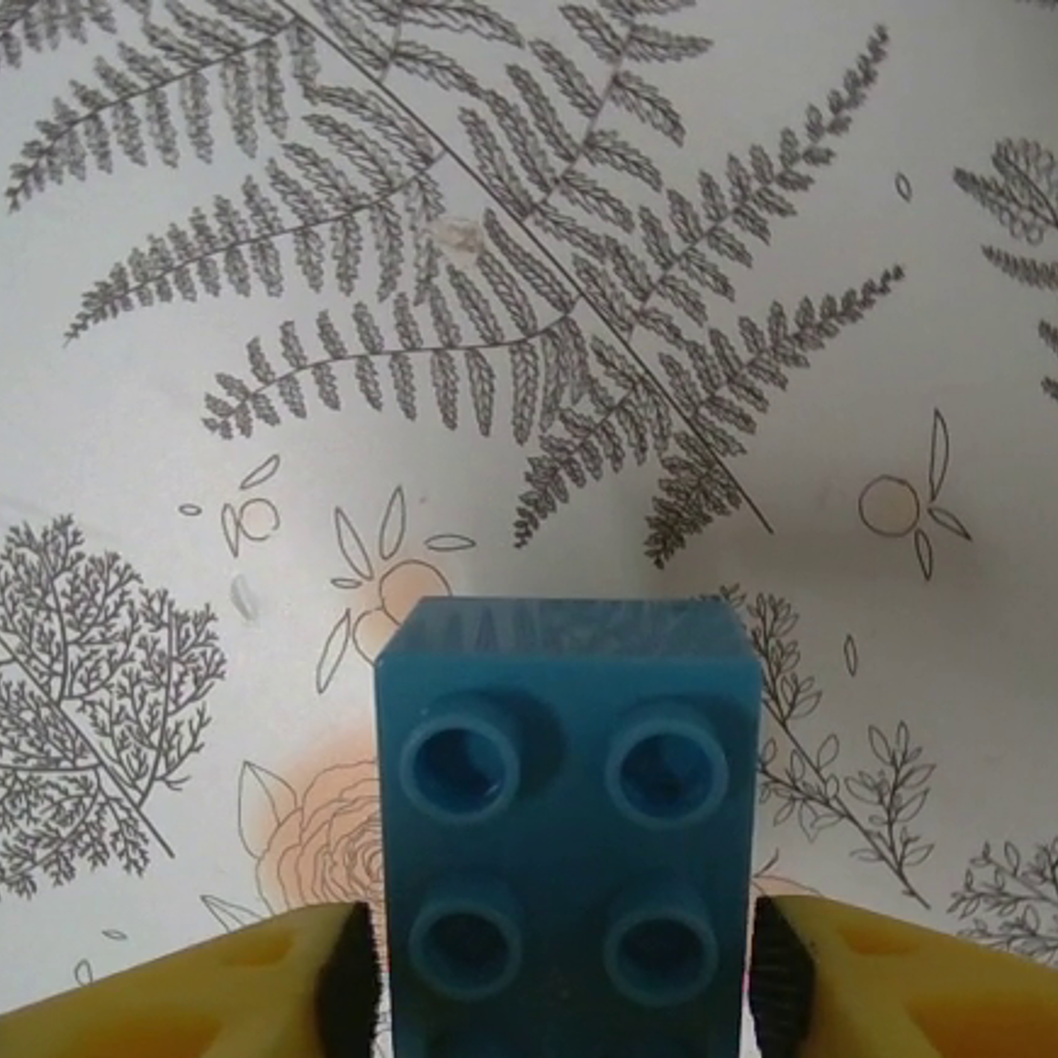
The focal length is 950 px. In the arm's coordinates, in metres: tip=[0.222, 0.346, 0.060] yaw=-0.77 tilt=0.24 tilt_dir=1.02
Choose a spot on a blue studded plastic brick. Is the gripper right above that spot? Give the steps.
Blue studded plastic brick: at (565, 740)
Going straight down, the gripper lands at: (566, 944)
Offset right in the picture ≈ 0.001 m
Offset up in the picture ≈ 0.023 m
Picture right, in the arm's axes = (cos(yaw), sin(yaw)) = (cos(-0.77), sin(-0.77)) = (0.718, -0.696)
Picture up, in the arm's axes = (-sin(yaw), cos(yaw)) = (0.696, 0.718)
Move = offset right × picture right + offset up × picture up = 0.001 × (0.718, -0.696) + 0.023 × (0.696, 0.718) = (0.017, 0.016) m
New position = tip + move = (0.222, 0.346) + (0.017, 0.016) = (0.239, 0.362) m
Distance to move = √(0.017² + 0.016²) = 0.023 m
Lined up (within 0.02 m)? 0.023 ≥ 0.02, so no
